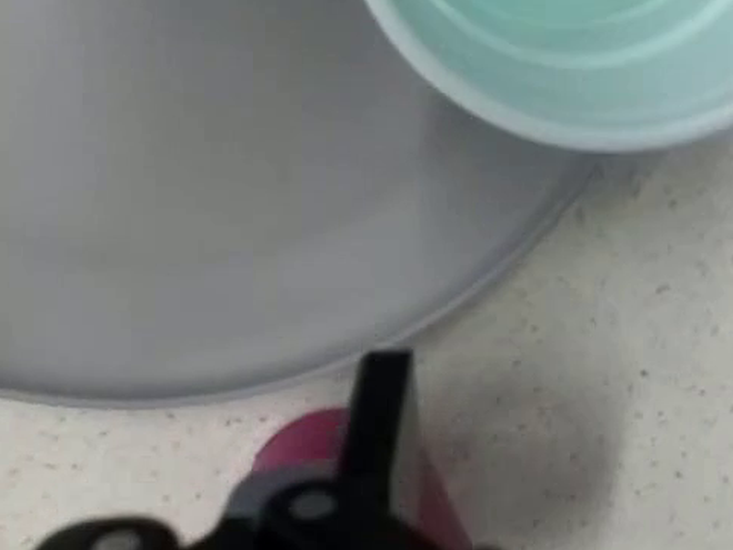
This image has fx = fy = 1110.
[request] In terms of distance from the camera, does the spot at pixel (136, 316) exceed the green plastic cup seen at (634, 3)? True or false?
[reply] true
